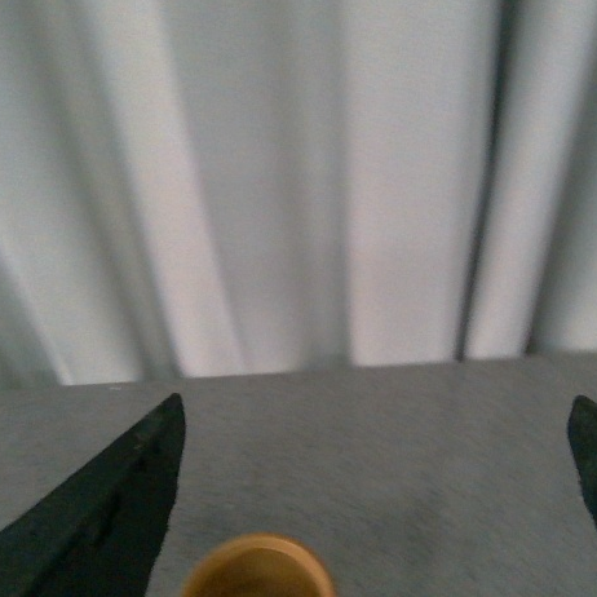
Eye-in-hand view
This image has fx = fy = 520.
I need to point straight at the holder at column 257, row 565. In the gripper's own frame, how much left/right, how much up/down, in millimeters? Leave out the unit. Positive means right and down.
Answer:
[-45, 199]
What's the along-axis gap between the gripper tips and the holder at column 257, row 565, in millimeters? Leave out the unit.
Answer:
92
